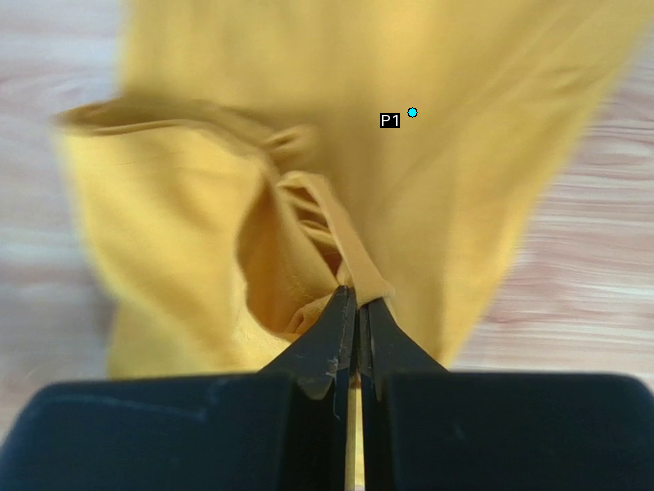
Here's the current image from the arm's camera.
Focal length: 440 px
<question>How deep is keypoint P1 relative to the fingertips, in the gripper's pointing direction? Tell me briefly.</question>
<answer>It's 105 mm.</answer>
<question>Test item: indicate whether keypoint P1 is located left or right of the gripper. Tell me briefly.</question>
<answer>Looks like right.</answer>
